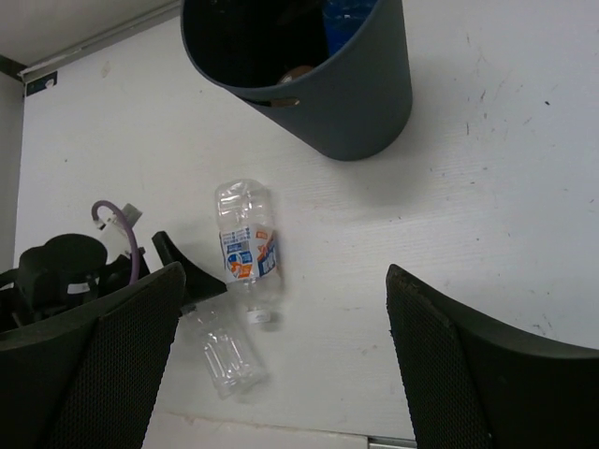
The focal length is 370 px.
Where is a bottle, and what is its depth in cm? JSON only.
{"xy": [244, 212], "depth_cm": 51.3}
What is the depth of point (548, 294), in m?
0.40
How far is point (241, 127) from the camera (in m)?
0.58
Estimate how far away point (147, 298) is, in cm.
11.4
